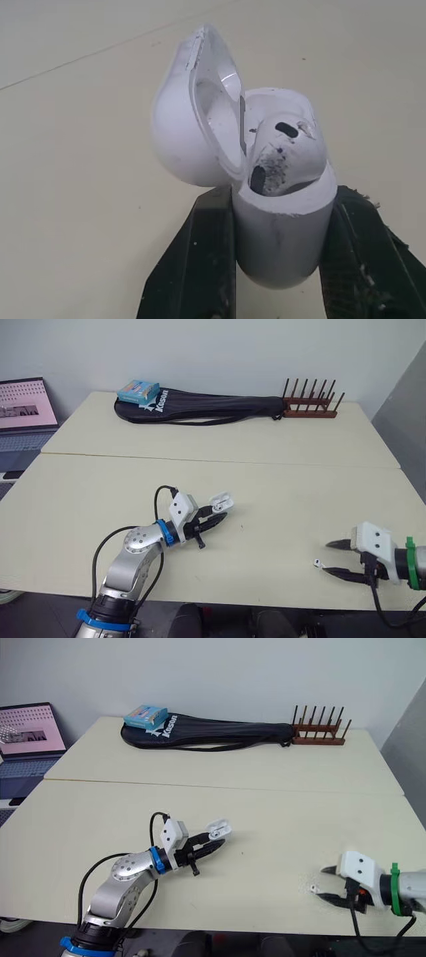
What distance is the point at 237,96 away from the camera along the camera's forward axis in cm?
8.7

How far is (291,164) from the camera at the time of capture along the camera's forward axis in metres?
0.070

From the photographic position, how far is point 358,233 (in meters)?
0.065

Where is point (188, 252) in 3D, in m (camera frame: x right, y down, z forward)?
(-0.004, 0.016, 0.065)

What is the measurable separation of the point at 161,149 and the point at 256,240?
25 mm

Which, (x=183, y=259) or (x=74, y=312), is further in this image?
(x=74, y=312)

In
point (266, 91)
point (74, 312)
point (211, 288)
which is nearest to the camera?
point (211, 288)

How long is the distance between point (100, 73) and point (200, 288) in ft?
0.810

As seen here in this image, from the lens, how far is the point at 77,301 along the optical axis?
134 millimetres

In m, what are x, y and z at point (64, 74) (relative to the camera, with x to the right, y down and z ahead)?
(-0.104, -0.060, 0.281)

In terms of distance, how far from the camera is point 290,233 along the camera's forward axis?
7.0 cm

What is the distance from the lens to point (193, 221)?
0.071 meters

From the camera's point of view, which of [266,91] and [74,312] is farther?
[74,312]

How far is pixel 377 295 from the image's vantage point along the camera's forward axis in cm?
5.9

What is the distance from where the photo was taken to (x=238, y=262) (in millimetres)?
82

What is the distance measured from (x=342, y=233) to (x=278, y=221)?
0.47 inches

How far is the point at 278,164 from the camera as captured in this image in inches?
2.78

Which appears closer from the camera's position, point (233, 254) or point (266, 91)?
point (233, 254)

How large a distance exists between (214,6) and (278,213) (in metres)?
0.379

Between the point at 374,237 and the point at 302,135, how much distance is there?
23mm

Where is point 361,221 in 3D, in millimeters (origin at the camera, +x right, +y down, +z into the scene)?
(27, 11, 68)

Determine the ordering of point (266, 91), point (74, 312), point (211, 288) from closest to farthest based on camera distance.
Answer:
point (211, 288)
point (266, 91)
point (74, 312)
